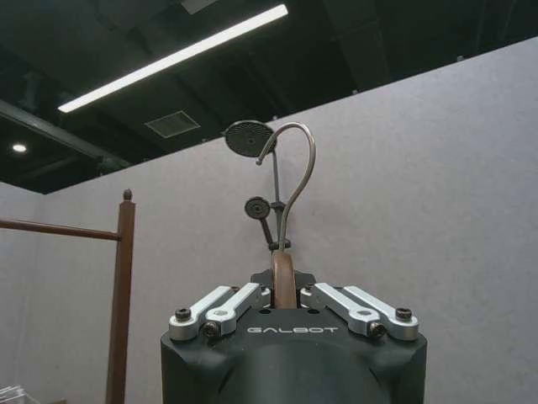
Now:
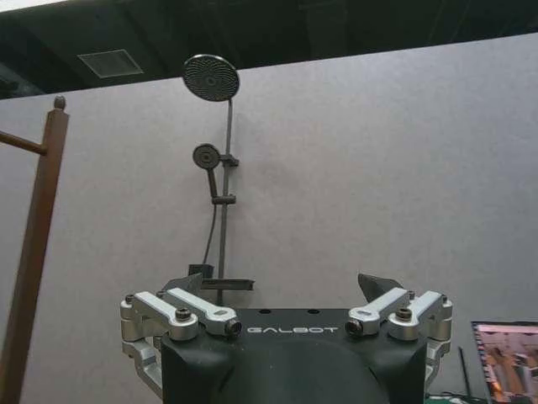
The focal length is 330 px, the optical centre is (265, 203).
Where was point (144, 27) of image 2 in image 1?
[195, 88]
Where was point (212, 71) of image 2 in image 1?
[251, 132]
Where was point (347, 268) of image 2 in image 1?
[411, 300]
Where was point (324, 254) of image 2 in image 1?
[384, 288]
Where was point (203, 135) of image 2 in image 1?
[254, 185]
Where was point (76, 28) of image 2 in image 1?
[141, 102]
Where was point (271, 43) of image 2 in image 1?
[312, 75]
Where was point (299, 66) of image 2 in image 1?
[333, 106]
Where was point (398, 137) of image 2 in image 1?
[445, 158]
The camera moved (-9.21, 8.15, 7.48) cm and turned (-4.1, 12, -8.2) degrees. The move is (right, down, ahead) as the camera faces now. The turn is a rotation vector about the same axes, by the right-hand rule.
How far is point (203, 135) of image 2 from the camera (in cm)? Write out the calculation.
In image 1: (254, 185)
Lens distortion: small
Corrected for the turn = (254, 185) rotated by (4.1, -12, 8.2) degrees = (188, 154)
Disparity in y = 154 − 135 = 19 px
Pixels from centre = 154 − 203 = -49 px
Depth = (focal length × move down − pixels from centre × move ahead) / disparity = (330 × 8.15 − (-49) × 7.48) / 19 = (2689.5 − (-366.52)) / 19 = 3056.02 / 19 = 160.8 cm
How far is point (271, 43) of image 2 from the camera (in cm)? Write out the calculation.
In image 1: (312, 75)
Lens distortion: small
Corrected for the turn = (312, 75) rotated by (4.1, -12, 8.2) degrees = (263, 52)
Disparity in y = 52 − 43 = 9 px, too small to triangulate
Estimated depth ≈ 414.7 cm
